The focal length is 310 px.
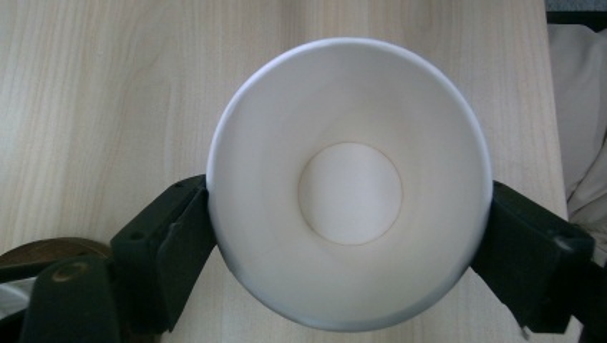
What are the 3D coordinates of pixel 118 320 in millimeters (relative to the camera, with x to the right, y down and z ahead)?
(-30, 24, 50)

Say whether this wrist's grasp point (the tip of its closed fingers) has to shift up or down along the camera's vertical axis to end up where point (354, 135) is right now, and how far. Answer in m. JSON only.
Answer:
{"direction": "up", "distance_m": 0.019}

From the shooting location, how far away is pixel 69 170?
0.607 feet

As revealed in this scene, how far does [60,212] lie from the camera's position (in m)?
0.18

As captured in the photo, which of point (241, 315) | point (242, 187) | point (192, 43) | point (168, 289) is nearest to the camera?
point (168, 289)

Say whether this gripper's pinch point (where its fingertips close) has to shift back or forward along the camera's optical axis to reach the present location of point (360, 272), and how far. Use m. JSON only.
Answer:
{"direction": "back", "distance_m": 0.020}

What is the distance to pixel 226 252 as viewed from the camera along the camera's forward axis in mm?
82

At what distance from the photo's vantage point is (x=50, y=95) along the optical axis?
194mm

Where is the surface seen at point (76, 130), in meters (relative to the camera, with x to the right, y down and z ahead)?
(-0.139, -0.025, 0.189)

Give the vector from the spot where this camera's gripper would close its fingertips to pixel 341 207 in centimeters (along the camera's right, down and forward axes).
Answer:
(0.4, 0.7, 0.2)

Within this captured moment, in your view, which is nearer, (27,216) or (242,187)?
(242,187)

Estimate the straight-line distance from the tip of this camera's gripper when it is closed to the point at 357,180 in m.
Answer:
0.01

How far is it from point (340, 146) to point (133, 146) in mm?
135

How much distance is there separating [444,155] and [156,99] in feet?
0.56

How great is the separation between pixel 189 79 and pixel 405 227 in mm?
158

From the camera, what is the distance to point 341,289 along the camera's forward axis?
0.09 m

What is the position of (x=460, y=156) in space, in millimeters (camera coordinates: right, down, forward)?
(40, -4, 78)

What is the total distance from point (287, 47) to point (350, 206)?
123 mm

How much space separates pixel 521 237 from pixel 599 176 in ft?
0.90

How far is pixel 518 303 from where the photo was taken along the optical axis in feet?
0.22

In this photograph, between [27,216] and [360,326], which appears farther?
[27,216]

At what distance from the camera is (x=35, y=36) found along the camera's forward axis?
202 millimetres

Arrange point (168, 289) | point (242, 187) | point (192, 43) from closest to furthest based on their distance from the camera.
point (168, 289), point (242, 187), point (192, 43)

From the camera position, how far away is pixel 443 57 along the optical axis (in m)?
0.19

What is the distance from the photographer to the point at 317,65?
0.273 feet

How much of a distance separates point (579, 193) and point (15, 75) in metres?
0.43

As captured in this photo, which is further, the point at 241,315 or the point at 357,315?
the point at 241,315
